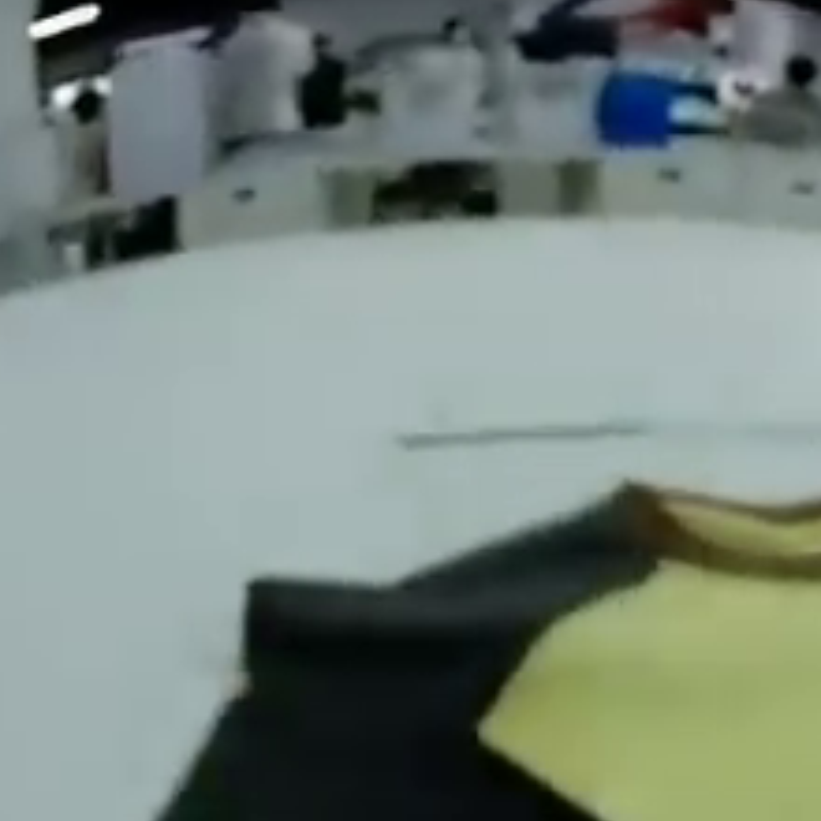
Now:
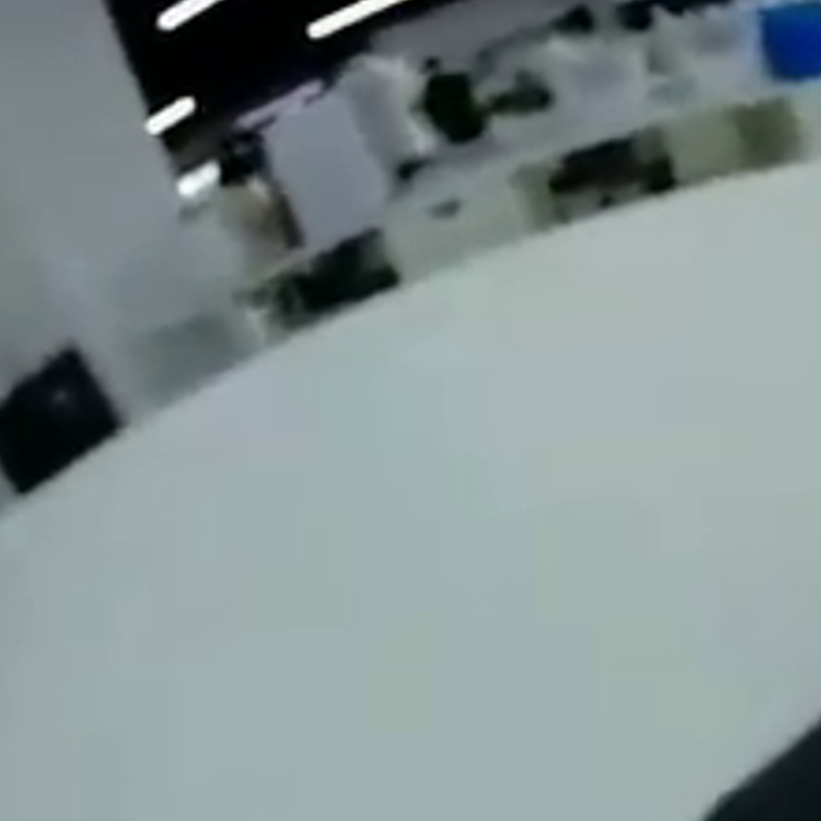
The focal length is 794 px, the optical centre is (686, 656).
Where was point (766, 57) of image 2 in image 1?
[596, 118]
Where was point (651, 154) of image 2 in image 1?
[482, 183]
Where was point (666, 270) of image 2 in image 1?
[300, 302]
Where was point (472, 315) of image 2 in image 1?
[143, 310]
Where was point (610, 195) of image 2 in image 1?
[429, 211]
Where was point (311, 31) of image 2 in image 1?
out of view
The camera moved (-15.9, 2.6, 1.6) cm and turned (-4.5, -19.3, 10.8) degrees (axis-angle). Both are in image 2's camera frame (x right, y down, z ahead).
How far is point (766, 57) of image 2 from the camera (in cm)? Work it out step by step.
Same point in image 1: (596, 118)
Lens distortion: too large to triangulate
Estimated depth ≈ 177.2 cm
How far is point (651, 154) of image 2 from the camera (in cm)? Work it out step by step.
Same point in image 1: (482, 183)
Lens distortion: too large to triangulate
Estimated depth ≈ 364.4 cm
